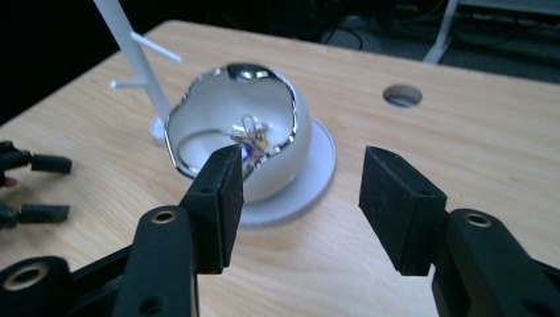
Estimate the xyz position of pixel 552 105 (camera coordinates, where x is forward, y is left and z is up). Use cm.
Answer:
(33.1, -31.7, 6.2)

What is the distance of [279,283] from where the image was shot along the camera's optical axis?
24.7cm

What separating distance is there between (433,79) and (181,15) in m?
1.444

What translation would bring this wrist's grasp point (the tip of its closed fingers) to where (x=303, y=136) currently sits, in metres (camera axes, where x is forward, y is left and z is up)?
(0.129, -0.011, 0.025)

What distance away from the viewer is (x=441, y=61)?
1.456 m

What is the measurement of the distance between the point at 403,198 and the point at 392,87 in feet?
1.177

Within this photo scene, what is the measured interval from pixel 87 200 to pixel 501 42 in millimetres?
1912

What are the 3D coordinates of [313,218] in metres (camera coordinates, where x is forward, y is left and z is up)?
(0.281, -0.033, -0.059)

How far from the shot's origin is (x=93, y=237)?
30.3cm

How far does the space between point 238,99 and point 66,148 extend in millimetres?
279

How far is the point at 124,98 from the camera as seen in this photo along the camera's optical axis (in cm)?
46.6

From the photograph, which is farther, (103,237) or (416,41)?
(416,41)

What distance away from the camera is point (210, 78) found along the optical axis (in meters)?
0.284

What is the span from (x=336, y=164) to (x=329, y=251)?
10.0cm

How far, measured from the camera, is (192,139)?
0.306 m

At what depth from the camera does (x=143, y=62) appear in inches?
12.32

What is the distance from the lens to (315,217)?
28.2 centimetres

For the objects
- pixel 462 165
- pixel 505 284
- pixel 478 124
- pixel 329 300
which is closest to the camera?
pixel 505 284

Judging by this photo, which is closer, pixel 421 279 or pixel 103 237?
pixel 421 279

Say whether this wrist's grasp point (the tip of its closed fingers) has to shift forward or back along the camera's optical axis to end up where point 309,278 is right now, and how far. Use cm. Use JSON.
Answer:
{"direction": "forward", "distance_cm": 13.4}

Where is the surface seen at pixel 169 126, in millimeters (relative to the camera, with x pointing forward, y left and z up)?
(272, 104, 30)

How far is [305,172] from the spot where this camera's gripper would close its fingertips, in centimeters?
19.0

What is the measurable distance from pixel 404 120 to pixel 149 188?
0.315 m

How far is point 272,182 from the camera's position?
243 millimetres

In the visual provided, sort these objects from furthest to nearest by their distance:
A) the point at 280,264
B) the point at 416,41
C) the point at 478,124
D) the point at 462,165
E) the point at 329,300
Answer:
the point at 416,41 > the point at 478,124 > the point at 462,165 > the point at 280,264 > the point at 329,300

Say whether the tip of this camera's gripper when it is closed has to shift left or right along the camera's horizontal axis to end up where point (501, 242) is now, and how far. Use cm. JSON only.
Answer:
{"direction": "right", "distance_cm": 3.7}

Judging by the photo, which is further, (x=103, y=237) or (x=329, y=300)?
(x=103, y=237)
